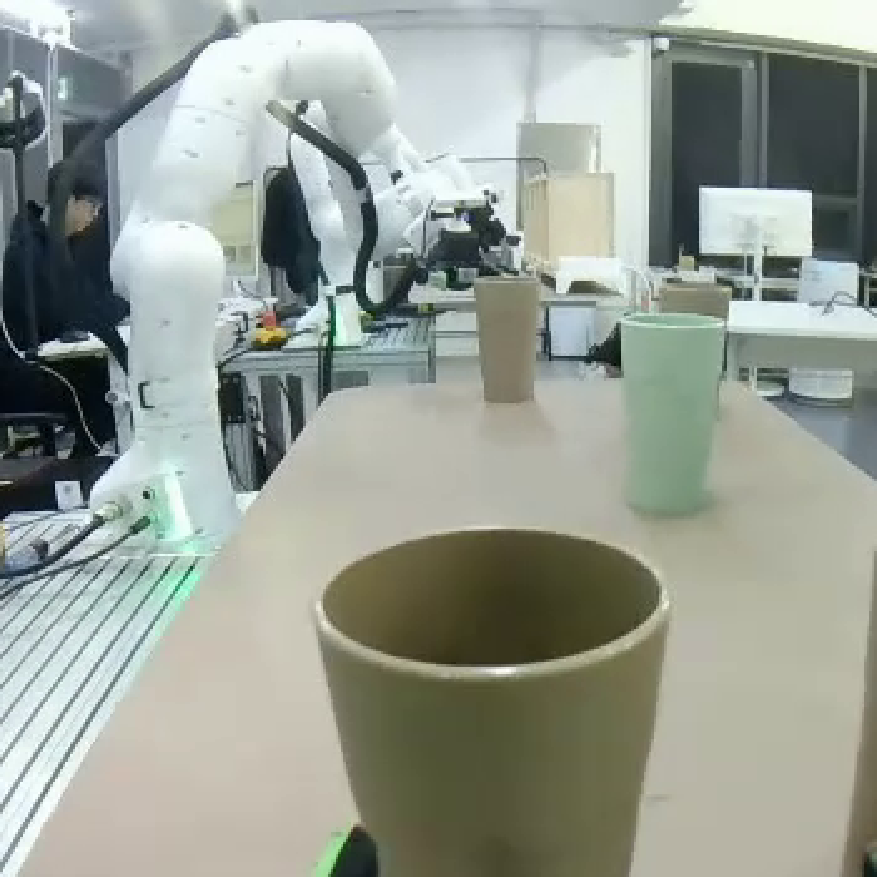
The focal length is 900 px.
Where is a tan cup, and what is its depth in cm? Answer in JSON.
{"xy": [487, 795], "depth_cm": 19.2}
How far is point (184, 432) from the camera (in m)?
1.036
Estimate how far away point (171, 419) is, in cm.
102.6
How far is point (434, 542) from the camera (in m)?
0.256
